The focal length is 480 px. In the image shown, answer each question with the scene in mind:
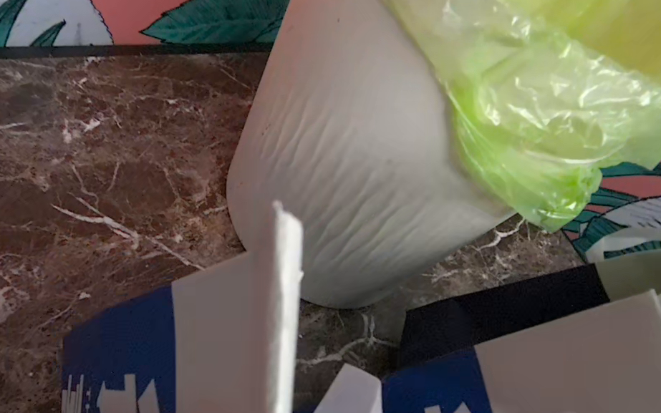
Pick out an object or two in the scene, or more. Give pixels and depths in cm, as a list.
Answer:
- receipt (276, 358): 7.3 cm

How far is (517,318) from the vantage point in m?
0.391

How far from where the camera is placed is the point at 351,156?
0.331m

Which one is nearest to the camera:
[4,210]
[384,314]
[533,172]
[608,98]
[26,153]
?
[608,98]

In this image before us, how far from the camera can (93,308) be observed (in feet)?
1.188

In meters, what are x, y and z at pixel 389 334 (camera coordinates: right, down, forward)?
(0.057, 0.124, 0.497)

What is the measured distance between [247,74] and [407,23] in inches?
15.23

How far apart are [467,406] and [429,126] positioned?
145 millimetres

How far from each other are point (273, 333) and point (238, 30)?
2.118ft

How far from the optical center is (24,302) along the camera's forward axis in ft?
1.111

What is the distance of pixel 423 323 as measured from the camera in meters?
0.464

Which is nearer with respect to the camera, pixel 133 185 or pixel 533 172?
pixel 533 172

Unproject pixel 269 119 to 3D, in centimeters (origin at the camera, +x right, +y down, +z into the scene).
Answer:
(-5.1, -6.3, 38.4)

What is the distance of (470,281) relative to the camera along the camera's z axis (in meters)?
0.602

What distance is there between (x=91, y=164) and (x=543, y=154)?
1.221 ft

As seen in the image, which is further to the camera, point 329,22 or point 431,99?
point 329,22

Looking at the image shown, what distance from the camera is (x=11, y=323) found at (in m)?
0.326

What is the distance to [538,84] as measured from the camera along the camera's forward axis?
0.254 meters
